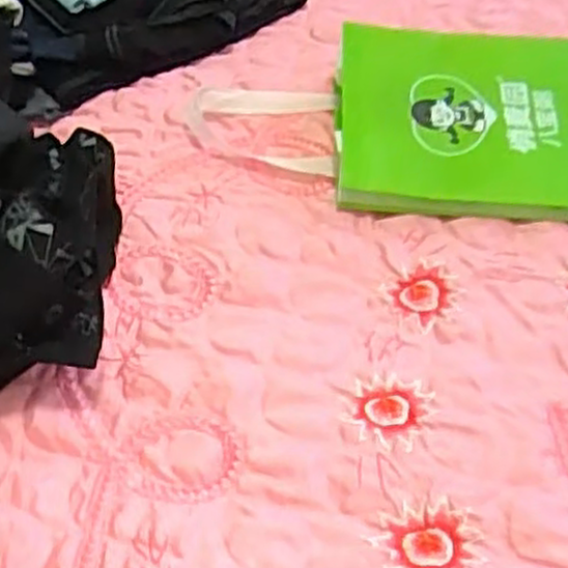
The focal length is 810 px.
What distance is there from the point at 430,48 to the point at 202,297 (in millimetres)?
338

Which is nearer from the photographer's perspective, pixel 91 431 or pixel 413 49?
pixel 91 431

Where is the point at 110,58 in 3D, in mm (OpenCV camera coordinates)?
(-178, -227, 835)

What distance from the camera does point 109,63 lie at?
32.99 inches

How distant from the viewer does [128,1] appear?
2.866 feet

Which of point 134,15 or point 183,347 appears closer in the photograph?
point 183,347

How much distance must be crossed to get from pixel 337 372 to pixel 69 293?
8.18 inches

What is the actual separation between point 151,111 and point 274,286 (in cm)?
26.9

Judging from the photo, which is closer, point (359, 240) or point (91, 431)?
point (91, 431)

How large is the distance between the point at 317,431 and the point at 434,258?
19.7 centimetres

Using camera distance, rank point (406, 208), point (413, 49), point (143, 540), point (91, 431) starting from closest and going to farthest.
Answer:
point (143, 540)
point (91, 431)
point (406, 208)
point (413, 49)

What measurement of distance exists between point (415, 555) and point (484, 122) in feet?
1.36

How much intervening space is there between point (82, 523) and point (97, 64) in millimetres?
505

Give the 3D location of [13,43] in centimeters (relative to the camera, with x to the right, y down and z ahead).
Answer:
(-26.2, -23.1, 78.4)

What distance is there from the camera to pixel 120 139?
79.5 cm

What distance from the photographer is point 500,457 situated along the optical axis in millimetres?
562

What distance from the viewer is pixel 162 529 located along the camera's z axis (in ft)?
1.70

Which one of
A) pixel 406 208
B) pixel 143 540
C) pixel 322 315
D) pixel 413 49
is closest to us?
pixel 143 540

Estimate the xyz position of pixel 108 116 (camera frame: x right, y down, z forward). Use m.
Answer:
(-0.178, -0.166, 0.817)

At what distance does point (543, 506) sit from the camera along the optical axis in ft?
1.77

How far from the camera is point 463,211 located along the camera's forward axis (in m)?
0.72

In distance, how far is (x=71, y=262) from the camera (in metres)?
0.59

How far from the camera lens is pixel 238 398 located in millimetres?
590
